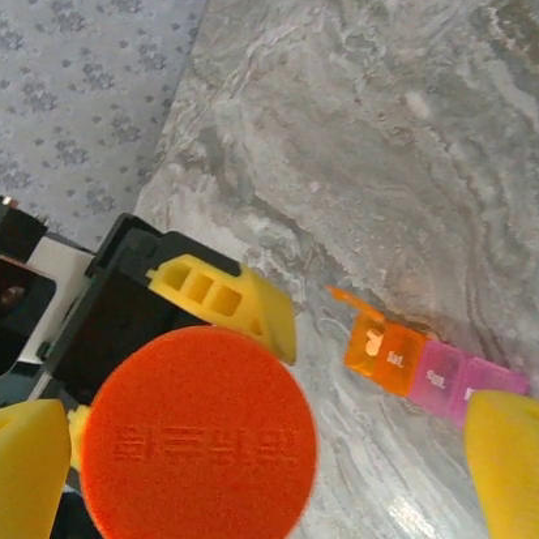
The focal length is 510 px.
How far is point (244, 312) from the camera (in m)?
0.187
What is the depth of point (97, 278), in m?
0.219
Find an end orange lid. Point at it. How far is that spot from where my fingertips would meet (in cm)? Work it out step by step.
Where the fingertips would meet: at (265, 419), depth ≈ 9.3 cm
End orange lid: at (199, 441), depth ≈ 10.5 cm
Ahead = object depth - fingertip depth = 10.5 - 9.3 = 1.2 cm
Right of the fingertips ≈ -1.4 cm
Down from the fingertips ≈ 0.9 cm
Distance = √(ahead² + right² + down²) = √(1.2² + (-1.4)² + 0.9²) = 2.1 cm
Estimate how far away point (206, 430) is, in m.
0.105
